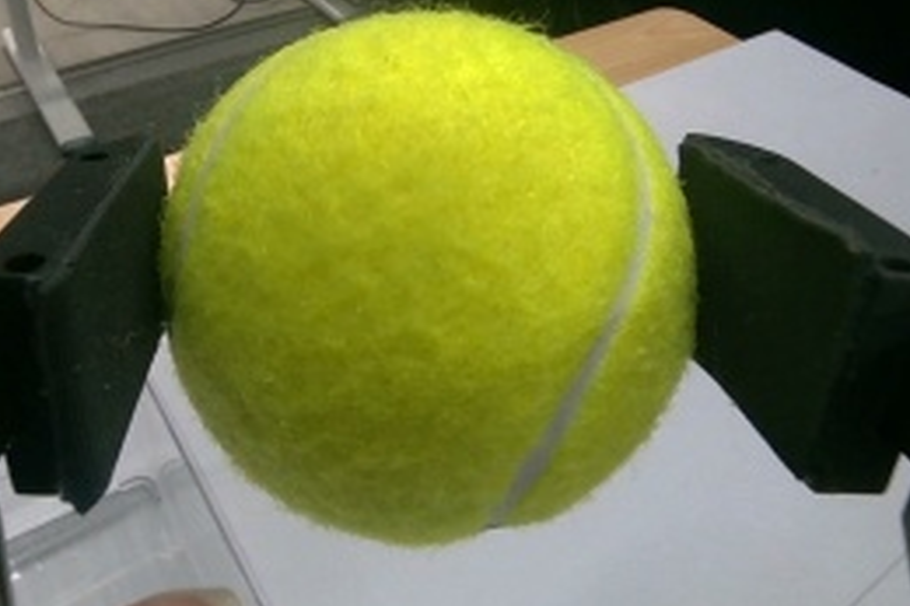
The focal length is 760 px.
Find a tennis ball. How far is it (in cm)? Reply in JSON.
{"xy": [428, 267], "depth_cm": 8.4}
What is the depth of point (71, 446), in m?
0.08
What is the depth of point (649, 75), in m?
0.59
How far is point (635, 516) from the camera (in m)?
0.30
